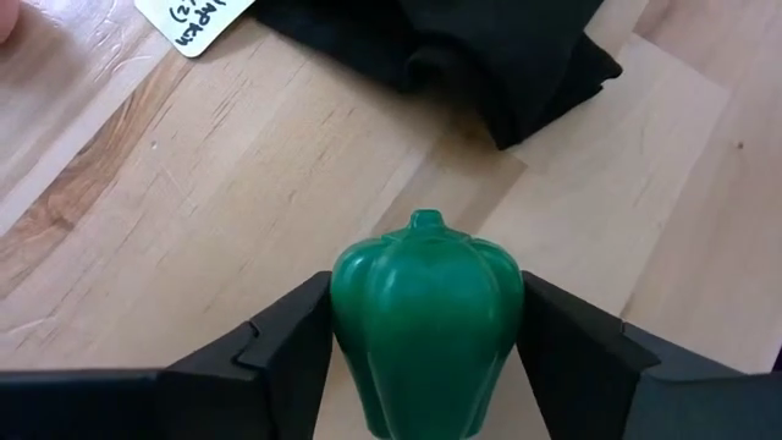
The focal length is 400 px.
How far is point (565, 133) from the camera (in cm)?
13.9
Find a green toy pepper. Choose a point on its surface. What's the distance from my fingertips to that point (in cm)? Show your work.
Where the fingertips would meet: pixel (430, 293), depth ≈ 11.0 cm
Green toy pepper: pixel (428, 287), depth ≈ 8.2 cm
Ahead = object depth - fingertip depth = 8.2 - 11.0 = -2.8 cm
Right of the fingertips ≈ -0.3 cm
Down from the fingertips ≈ -0.6 cm
Straight-line distance = √(ahead² + right² + down²) = √((-2.8)² + (-0.3)² + (-0.6)²) = 2.9 cm
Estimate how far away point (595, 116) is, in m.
0.141
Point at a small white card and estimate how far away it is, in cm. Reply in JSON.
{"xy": [191, 20], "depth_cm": 13.6}
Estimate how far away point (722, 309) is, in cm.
13.2
